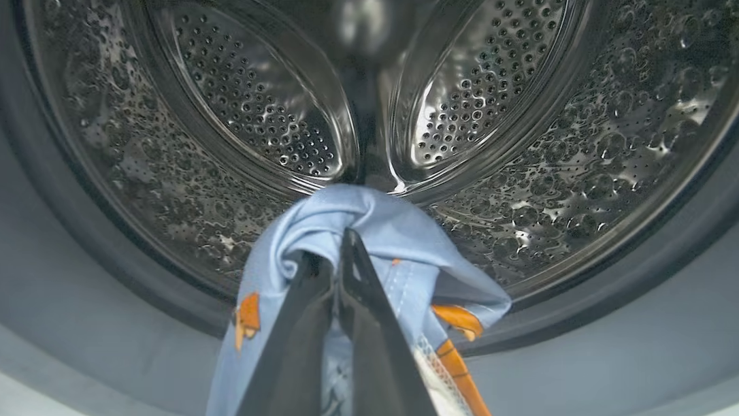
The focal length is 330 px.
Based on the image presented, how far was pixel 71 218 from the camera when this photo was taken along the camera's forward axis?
0.492ft

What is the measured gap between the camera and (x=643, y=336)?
0.154 meters

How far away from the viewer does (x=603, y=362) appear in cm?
16.4

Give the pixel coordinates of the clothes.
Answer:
(390, 232)

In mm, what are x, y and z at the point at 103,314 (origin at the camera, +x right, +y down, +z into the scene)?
(-131, 53, 154)

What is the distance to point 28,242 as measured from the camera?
124 millimetres

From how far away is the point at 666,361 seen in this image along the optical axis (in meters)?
0.142

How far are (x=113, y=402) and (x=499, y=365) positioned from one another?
0.668ft

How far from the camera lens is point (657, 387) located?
0.141m

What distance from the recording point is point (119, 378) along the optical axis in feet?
0.496

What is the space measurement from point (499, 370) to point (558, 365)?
0.106 ft

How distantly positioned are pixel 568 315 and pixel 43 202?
0.266 m

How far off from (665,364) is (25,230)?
273mm

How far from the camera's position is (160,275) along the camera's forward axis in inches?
7.75

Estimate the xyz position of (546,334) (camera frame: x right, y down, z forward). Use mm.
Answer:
(99, 71, 191)
